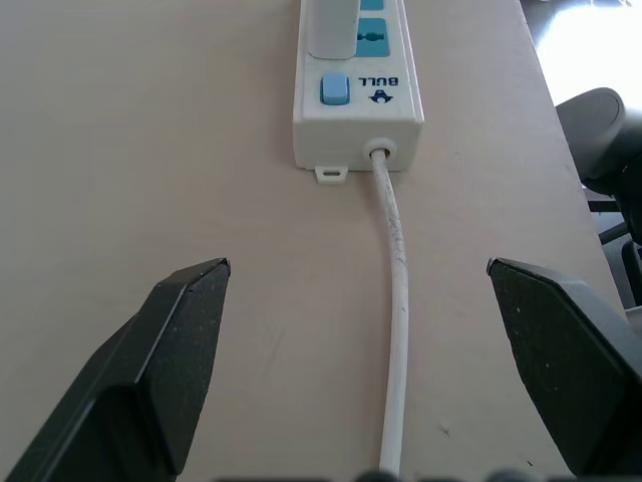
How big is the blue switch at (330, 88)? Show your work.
Real size ≈ 1.3 cm
Edge pixels: (320, 88), (349, 88)
Size in pixels = 349 - 320 = 29 px
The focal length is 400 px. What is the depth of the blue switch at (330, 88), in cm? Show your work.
Distance = focal length × real size / size in pixels = 400 × 1.3 / 29 = 17.9 cm
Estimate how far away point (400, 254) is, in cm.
16.5
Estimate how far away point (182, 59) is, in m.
0.236
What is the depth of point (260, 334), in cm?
15.7
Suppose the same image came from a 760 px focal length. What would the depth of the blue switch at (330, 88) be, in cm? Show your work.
Distance = focal length × real size / size in pixels = 760 × 1.3 / 29 = 34.1 cm
